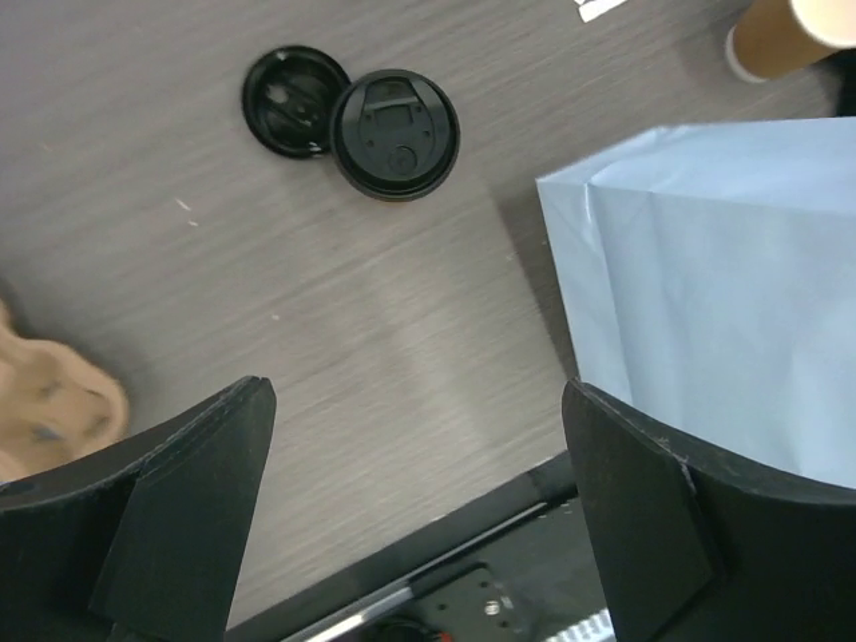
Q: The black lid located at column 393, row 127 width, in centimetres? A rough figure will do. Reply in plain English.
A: It's about 9cm across.
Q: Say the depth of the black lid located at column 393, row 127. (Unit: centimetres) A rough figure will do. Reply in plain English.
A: It's roughly 35cm from the lens.
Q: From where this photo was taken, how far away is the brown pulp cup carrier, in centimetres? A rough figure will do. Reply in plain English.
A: It's about 42cm away.
